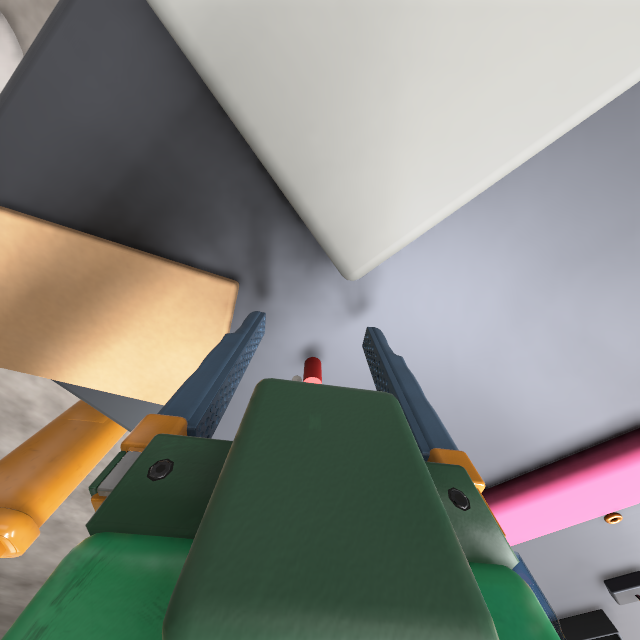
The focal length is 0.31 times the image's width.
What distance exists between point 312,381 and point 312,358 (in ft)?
0.091

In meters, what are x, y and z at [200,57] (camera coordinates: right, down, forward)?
(-0.052, -0.114, 0.099)

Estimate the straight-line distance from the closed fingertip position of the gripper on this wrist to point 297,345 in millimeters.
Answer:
45

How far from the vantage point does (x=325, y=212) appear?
123 mm

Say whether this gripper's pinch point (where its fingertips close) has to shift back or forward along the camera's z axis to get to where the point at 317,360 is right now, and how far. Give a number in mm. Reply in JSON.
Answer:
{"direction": "forward", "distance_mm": 40}

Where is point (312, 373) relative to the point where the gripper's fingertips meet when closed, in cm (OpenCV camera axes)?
(-0.3, 3.7, 2.0)

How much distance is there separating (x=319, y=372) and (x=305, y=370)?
0.041ft

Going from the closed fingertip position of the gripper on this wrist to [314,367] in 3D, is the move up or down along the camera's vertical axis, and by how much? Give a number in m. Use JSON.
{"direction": "down", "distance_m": 0.034}

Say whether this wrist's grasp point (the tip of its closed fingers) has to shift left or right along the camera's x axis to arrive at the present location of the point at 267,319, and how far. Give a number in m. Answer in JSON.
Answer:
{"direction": "left", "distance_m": 0.042}

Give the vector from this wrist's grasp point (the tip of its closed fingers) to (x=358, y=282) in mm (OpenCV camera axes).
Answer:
(34, -37, 16)

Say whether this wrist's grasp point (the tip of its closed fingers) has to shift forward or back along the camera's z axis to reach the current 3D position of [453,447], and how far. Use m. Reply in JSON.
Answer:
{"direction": "back", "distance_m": 0.090}

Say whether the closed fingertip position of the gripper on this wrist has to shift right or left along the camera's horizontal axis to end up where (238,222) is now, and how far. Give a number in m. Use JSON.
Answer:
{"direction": "left", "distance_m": 0.056}

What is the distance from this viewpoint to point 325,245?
0.132m

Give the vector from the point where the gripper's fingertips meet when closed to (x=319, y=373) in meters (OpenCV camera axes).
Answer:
(0.003, 0.038, 0.024)

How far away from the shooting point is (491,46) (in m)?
0.099

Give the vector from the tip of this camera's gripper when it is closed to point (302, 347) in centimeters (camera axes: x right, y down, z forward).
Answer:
(-1.3, 1.8, 3.9)

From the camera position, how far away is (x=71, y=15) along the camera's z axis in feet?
0.406

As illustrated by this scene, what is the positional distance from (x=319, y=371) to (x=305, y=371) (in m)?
0.012

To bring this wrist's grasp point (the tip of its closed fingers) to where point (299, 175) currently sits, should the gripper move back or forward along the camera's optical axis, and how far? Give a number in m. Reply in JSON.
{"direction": "back", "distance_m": 0.052}

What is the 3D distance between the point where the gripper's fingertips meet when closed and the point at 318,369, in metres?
0.046
